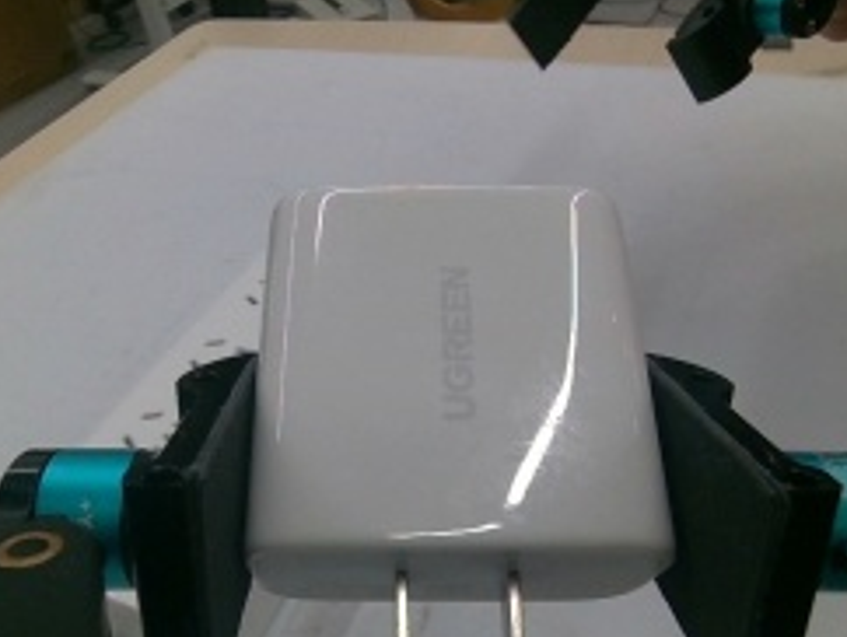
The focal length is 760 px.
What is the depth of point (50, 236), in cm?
44.3
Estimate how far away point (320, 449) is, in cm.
9.0
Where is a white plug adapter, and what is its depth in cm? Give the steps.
Location: (456, 460)
Edge pixels: (260, 395), (649, 395)
Size in pixels = 649 - 260 = 389 px
Physical size ≈ 4.9 cm
Depth = focal length * physical size / size in pixels = 760 * 4.9 / 389 = 9.6 cm
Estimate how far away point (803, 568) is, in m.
0.073
